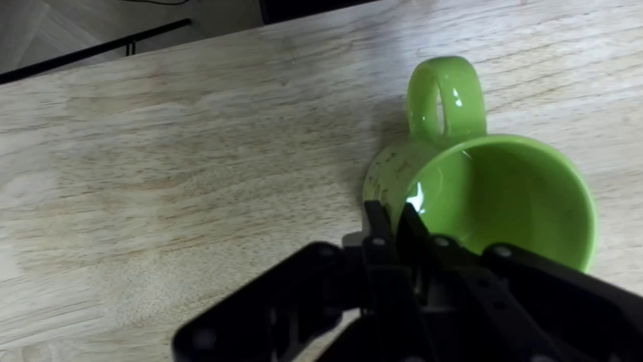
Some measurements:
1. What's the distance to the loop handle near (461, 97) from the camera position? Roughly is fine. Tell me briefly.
Roughly 6 inches.
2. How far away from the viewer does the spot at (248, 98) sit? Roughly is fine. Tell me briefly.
10 inches from the camera.
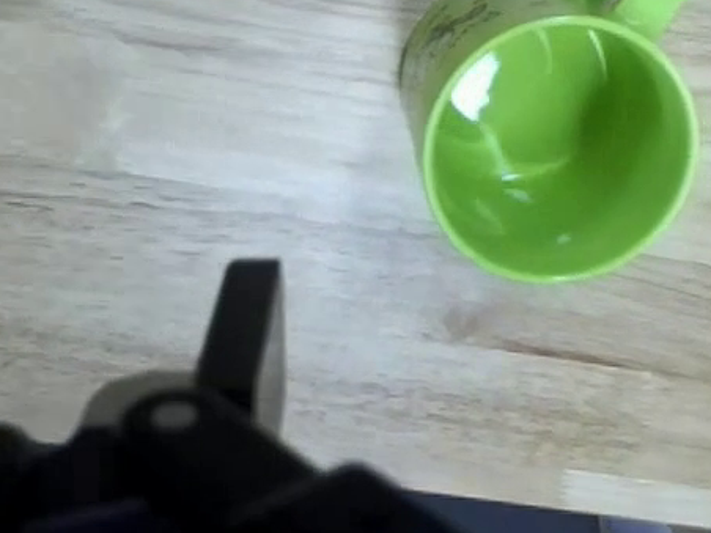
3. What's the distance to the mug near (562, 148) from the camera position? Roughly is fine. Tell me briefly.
Roughly 17 inches.
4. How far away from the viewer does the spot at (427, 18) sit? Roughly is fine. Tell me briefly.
16 inches from the camera.
